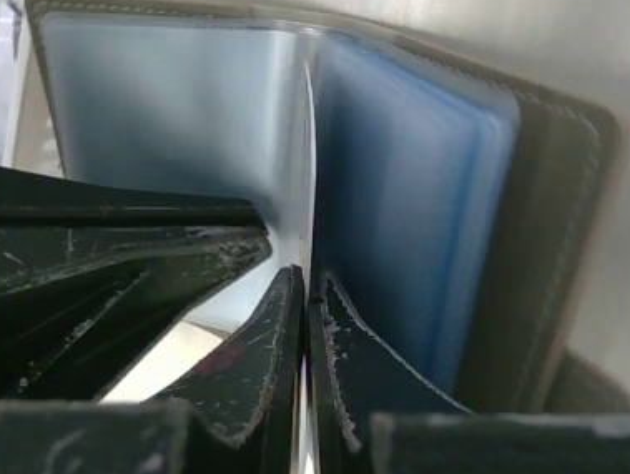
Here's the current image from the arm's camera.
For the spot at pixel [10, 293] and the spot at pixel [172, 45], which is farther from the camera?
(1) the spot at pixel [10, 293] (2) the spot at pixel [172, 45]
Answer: 2
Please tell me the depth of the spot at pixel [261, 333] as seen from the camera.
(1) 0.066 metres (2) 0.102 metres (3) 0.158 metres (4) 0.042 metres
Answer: 2
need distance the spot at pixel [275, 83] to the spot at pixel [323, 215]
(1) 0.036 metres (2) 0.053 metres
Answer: 1
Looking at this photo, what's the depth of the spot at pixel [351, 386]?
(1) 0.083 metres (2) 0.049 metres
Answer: 1
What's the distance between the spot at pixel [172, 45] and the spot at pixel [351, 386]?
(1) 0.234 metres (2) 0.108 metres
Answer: 2
